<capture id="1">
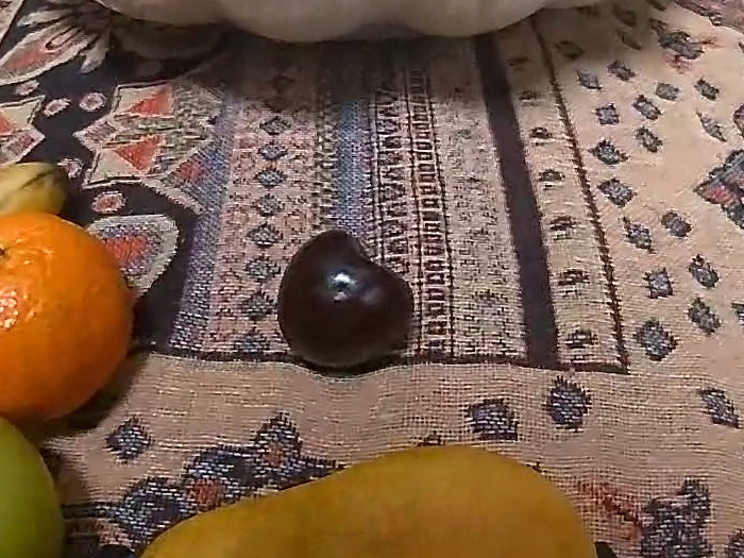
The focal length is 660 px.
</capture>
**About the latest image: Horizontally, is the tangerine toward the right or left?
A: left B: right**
A: left

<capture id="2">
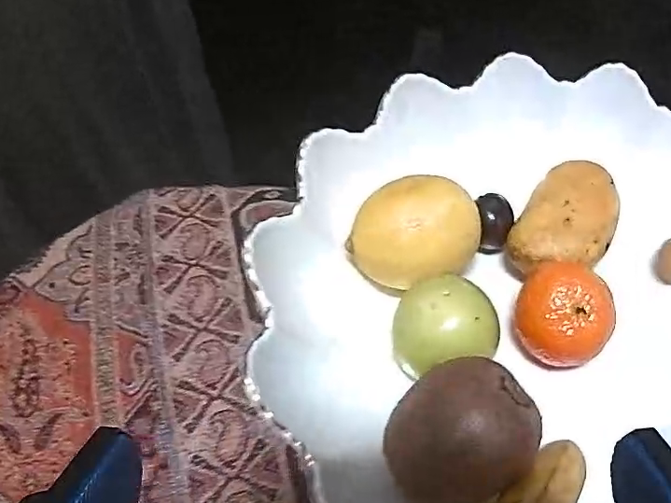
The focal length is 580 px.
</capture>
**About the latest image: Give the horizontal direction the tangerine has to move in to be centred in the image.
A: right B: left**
B: left

